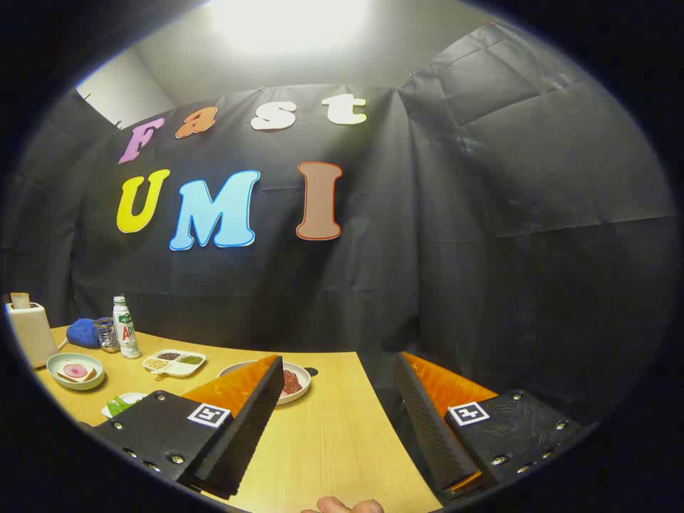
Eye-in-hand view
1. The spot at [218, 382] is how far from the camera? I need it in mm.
92 mm
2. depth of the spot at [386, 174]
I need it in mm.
787 mm
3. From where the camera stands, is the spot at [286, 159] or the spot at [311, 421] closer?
the spot at [311, 421]
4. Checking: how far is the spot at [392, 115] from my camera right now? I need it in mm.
842 mm
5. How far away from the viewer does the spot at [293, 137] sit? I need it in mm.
797 mm
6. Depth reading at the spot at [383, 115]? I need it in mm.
846 mm
